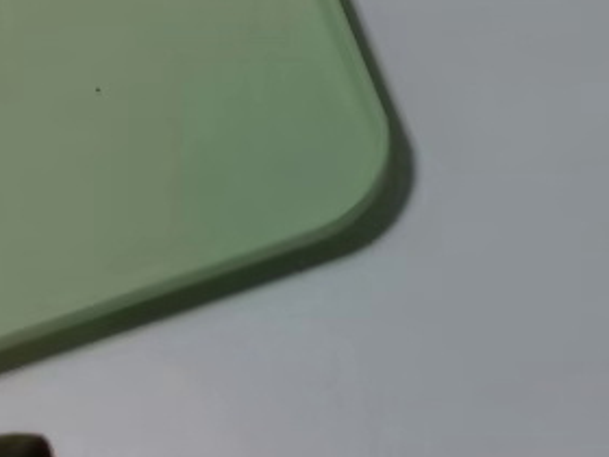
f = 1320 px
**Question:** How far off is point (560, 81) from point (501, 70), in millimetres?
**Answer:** Measured in 3D, the distance from point (501, 70) to point (560, 81) is 20 millimetres.

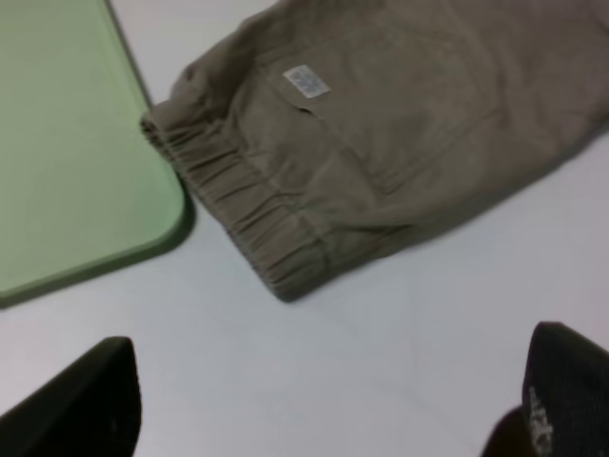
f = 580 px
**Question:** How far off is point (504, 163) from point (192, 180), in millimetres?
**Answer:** Measured in 3D, the distance from point (192, 180) to point (504, 163) is 221 millimetres.

